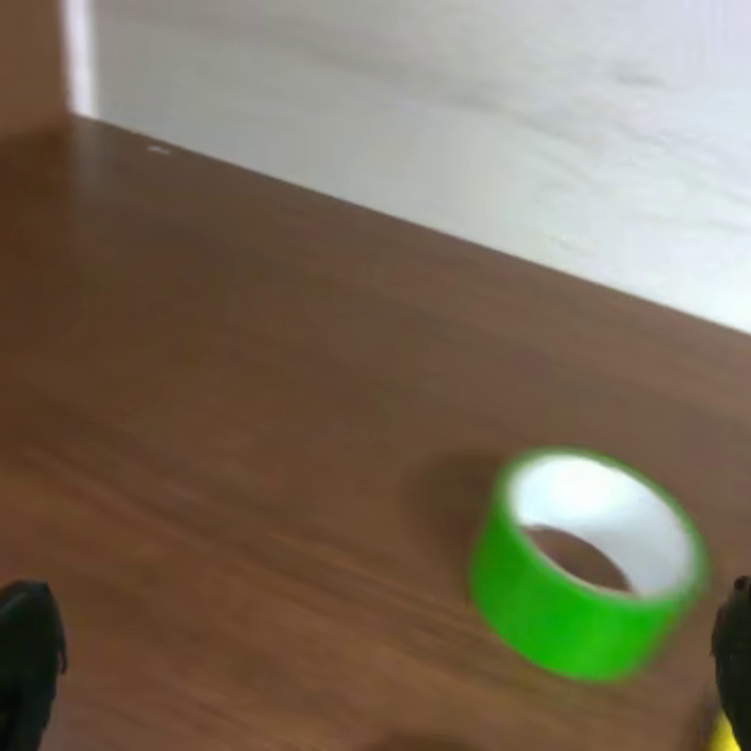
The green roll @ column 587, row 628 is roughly 3.4 inches across.
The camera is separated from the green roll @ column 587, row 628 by 10.3 inches.
